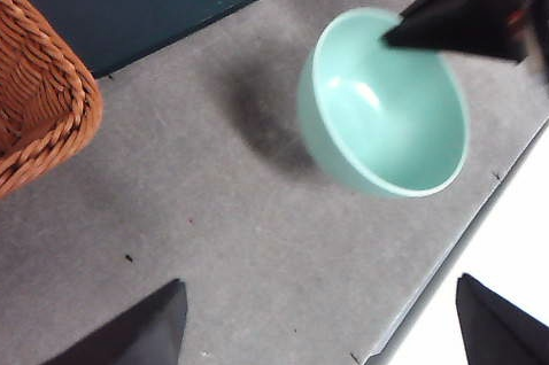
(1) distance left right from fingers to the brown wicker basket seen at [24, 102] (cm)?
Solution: Left by 16.6 centimetres.
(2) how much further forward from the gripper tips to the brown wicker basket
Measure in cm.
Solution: About 17.9 centimetres.
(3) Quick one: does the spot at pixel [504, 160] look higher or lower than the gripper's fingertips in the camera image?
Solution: Higher.
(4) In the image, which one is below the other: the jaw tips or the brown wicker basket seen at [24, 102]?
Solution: The jaw tips.
